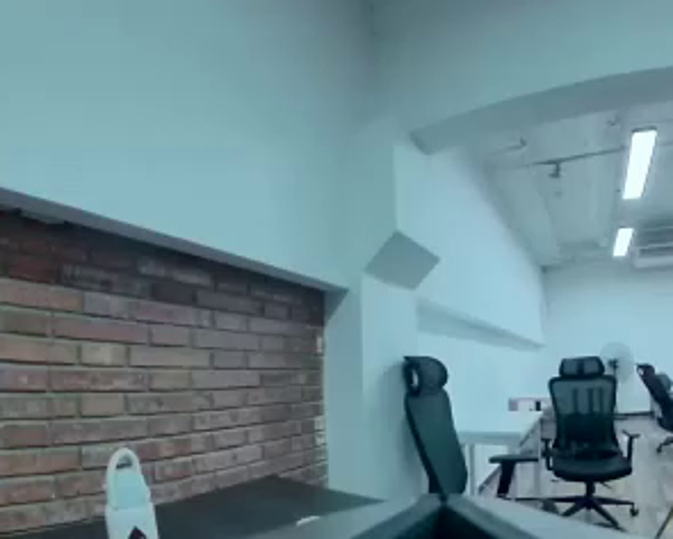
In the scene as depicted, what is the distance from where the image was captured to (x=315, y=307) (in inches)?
54.30

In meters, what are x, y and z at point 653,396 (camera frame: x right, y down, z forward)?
(3.213, 1.245, 2.386)

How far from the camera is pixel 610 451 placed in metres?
1.510

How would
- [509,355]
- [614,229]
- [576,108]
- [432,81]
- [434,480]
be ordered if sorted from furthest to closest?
1. [614,229]
2. [509,355]
3. [432,81]
4. [576,108]
5. [434,480]

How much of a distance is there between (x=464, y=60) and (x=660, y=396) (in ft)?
11.893

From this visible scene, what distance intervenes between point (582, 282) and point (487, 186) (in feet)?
8.106

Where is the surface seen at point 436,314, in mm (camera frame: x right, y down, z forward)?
(630, 278, 2118)

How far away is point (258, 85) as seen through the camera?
3.759ft

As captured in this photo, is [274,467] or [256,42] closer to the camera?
[274,467]

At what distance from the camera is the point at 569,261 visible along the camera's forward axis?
4.184 metres

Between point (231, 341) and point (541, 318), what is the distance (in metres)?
4.457

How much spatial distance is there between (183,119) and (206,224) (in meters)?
0.288

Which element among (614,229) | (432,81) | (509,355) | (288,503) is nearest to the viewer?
(288,503)

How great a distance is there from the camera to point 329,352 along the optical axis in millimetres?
1336

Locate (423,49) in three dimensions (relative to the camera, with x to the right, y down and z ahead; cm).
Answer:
(35.7, -109.0, 155.3)

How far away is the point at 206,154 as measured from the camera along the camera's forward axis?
97.0cm

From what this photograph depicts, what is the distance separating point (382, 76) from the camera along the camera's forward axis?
1.680m

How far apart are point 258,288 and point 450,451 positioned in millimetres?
988

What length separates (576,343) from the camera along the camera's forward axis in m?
3.942

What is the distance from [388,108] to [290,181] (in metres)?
0.714

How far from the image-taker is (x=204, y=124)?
974mm

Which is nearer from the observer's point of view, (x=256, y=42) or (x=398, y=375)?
(x=256, y=42)

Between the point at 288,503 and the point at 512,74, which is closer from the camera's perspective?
the point at 288,503
